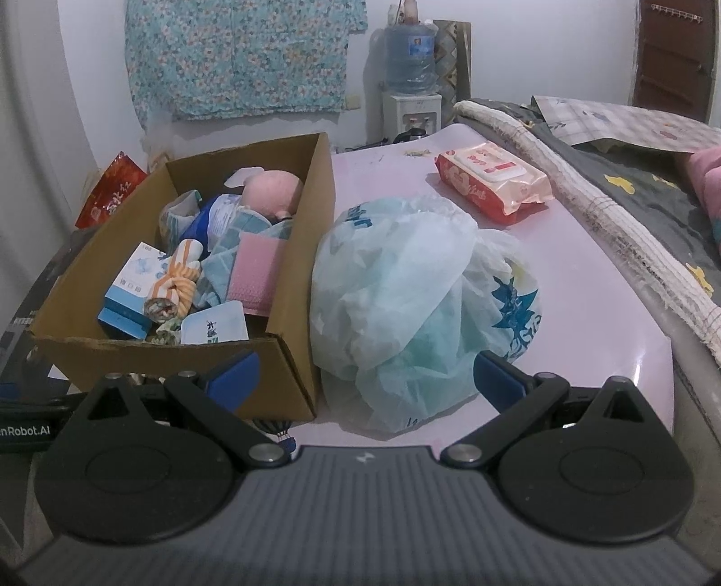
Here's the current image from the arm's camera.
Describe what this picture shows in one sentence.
A gripper's camera looks over a pale table holding an open cardboard box of assorted items, a crumpled plastic bag and a red and white package, with a bed to the right.
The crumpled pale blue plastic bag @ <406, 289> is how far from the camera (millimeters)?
233 mm
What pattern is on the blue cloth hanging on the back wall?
It has a small floral pattern.
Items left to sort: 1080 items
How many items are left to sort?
There are 1080 items left to sort.
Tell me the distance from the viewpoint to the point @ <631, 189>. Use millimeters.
505 mm
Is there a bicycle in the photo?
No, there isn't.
